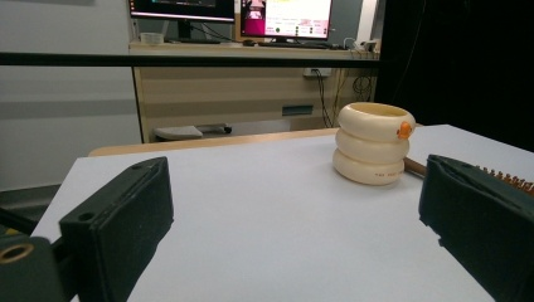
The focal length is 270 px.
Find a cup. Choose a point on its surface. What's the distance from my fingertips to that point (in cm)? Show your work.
Where the fingertips would meet: pixel (290, 168), depth ≈ 11.4 cm
Cup: pixel (377, 125), depth ≈ 34.9 cm
Forward = object depth - fingertip depth = 34.9 - 11.4 = 23.5 cm
Right of the fingertips ≈ 13.1 cm
Down from the fingertips ≈ -4.0 cm
Distance = √(forward² + right² + down²) = √(23.5² + 13.1² + (-4.0)²) = 27.2 cm
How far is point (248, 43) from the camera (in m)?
1.61
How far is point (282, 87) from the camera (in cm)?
162.6
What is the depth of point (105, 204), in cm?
6.4
